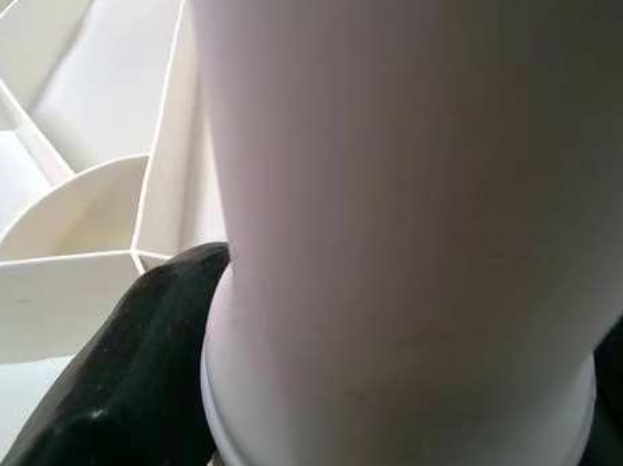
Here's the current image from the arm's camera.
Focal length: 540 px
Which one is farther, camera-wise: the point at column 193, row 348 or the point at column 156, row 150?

The point at column 156, row 150

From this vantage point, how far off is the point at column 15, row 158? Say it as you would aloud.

Seven inches

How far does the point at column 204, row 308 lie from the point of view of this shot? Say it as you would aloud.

Three inches

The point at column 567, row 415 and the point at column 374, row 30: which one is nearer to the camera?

The point at column 374, row 30

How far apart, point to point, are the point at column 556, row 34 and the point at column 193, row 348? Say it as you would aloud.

Two inches

